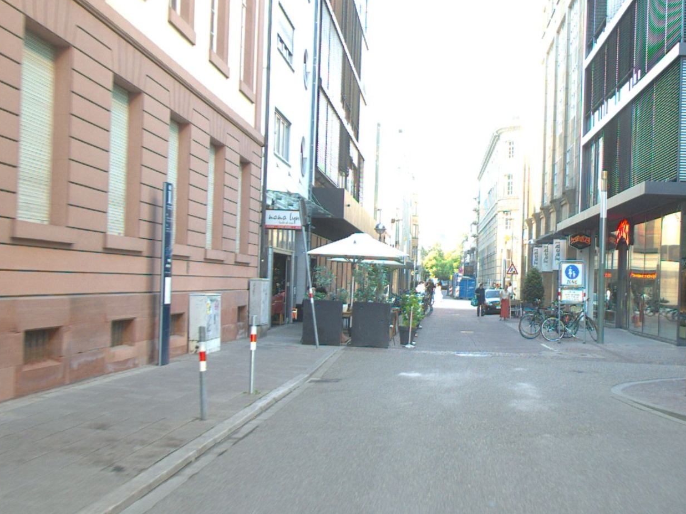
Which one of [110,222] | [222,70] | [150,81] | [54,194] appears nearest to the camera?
[54,194]

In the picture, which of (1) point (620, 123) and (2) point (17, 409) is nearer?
(2) point (17, 409)

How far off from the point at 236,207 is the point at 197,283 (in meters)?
3.51

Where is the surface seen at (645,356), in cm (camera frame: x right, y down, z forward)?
(708, 222, 2047)

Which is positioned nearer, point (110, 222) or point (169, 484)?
point (169, 484)

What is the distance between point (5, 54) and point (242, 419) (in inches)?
175

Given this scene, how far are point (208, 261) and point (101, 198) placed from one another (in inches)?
230

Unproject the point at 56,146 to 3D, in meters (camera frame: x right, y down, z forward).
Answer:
(-3.56, -1.32, 11.57)

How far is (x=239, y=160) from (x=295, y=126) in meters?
8.34

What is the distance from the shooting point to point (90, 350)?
478 inches

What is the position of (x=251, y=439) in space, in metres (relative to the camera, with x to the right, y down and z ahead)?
(-0.91, 1.75, 9.07)

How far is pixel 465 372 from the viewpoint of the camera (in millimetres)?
15713

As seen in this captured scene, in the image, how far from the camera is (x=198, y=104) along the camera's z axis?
1716 centimetres

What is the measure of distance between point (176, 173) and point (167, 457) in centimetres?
963

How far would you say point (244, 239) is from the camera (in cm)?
2228

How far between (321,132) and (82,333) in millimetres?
22250

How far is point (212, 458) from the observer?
8.05 metres

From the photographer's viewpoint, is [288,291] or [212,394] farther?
[288,291]

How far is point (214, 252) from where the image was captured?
1854 centimetres

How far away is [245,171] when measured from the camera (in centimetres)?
2229

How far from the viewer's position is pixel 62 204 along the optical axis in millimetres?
11504

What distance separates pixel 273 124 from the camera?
25048 mm

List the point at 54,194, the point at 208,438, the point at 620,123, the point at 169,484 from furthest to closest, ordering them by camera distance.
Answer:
the point at 620,123 > the point at 54,194 > the point at 208,438 > the point at 169,484
